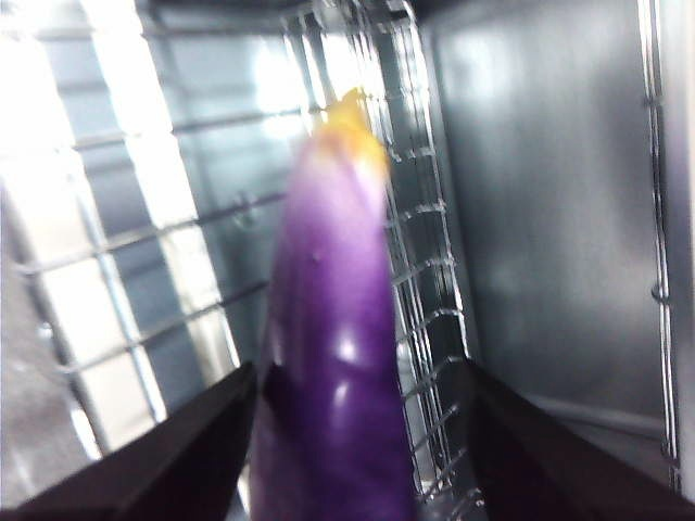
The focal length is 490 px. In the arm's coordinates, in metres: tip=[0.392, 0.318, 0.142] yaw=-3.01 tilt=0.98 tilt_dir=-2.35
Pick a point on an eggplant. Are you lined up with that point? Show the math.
Eggplant: at (338, 358)
Spot straight below the gripper: (360, 376)
Error right in the image ≈ -0.013 m
Error up in the image ≈ 0.006 m
Image right, in the arm's axes = (cos(yaw), sin(yaw)) = (cos(-3.01), sin(-3.01)) = (-0.991, -0.131)
Image up, in the arm's axes = (-sin(yaw), cos(yaw)) = (0.131, -0.991)
Move = error right × image right + error up × image up = -0.013 × (-0.991, -0.131) + 0.006 × (0.131, -0.991) = (0.014, -0.004) m
New position = tip + move = (0.392, 0.318) + (0.014, -0.004) = (0.406, 0.314) m
Distance to move = √(0.014² + (-0.004)²) = 0.015 m
Lined up (within 0.02 m)? 0.015 < 0.02, so yes
